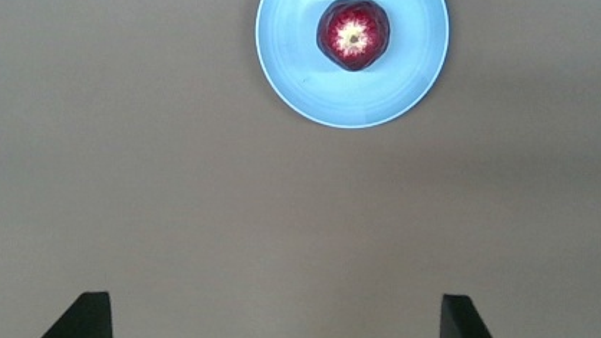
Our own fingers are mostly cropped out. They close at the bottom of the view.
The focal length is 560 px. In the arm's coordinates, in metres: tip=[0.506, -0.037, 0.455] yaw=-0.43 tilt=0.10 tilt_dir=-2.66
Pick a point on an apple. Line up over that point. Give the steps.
Apple: pixel (352, 35)
Going straight down, the gripper lands at: (326, 105)
Error right in the picture: about 0.029 m
Error up in the picture: about 0.077 m
Picture right, in the arm's axes = (cos(yaw), sin(yaw)) = (cos(-0.43), sin(-0.43)) = (0.909, -0.417)
Picture up, in the arm's axes = (-sin(yaw), cos(yaw)) = (0.417, 0.909)
Move = error right * picture right + error up * picture up = 0.029 * (0.909, -0.417) + 0.077 * (0.417, 0.909) = (0.058, 0.058) m
Target = tip + move = (0.506, -0.037) + (0.058, 0.058) = (0.564, 0.021) m
Length of the move = sqrt(0.058^2 + 0.058^2) = 0.082 m
Lined up to begin with (within 0.02 m)? 0.082 >= 0.02, so no
